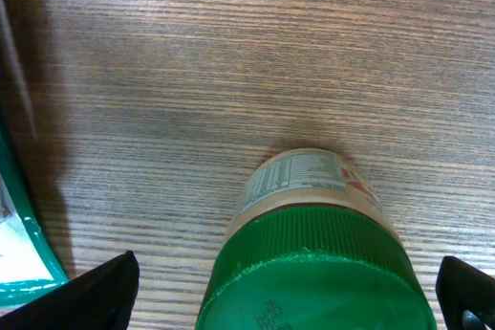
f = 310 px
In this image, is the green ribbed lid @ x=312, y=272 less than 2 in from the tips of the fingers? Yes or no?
yes
